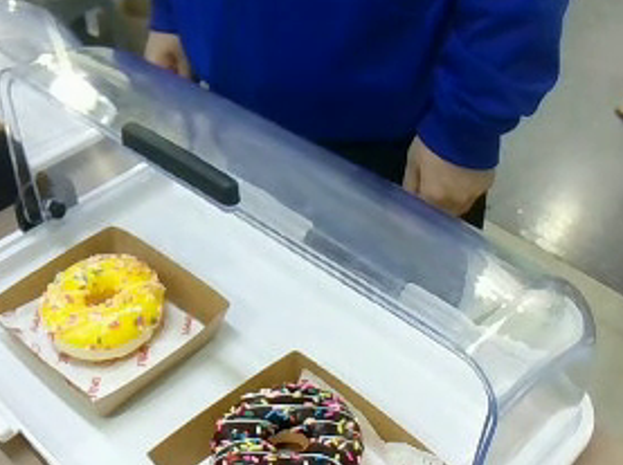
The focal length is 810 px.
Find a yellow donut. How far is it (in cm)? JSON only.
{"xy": [102, 306], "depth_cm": 58.5}
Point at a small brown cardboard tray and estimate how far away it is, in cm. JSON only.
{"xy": [106, 383], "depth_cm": 56.7}
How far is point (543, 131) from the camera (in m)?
2.226
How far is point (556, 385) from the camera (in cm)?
38.4
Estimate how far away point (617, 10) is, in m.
2.800
